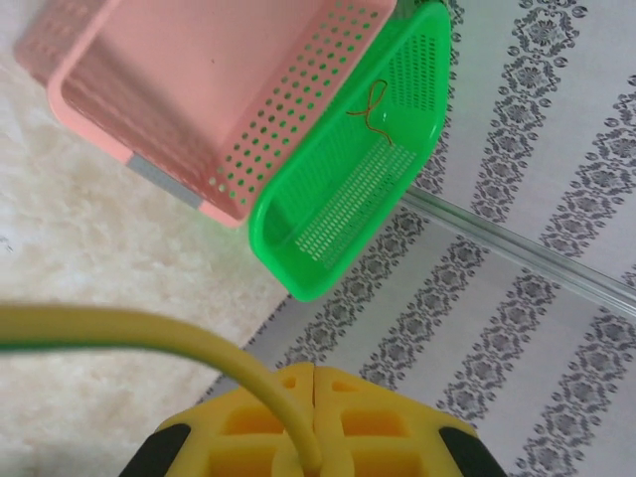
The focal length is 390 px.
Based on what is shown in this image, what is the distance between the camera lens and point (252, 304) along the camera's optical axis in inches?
25.23

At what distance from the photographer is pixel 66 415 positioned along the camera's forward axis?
44.0 cm

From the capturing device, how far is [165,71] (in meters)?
0.334

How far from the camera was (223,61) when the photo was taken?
0.372 metres

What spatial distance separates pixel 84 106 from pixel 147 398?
413mm

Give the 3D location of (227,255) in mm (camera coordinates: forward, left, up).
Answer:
(526, 113, -19)

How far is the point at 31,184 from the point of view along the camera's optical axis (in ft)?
0.976

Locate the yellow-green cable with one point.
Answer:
[120, 327]

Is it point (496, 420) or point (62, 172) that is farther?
point (496, 420)

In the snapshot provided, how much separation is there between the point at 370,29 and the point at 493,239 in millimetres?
512

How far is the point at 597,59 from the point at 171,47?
0.449 metres

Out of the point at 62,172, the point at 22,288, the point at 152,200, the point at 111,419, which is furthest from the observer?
the point at 111,419

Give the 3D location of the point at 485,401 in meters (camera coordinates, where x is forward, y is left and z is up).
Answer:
(0.638, -0.286, -0.263)

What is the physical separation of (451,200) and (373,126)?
0.262m

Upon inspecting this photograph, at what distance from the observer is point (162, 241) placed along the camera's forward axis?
1.401ft

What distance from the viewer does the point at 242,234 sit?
20.85 inches

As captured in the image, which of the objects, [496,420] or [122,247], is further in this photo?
[496,420]

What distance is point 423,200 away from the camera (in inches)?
32.63
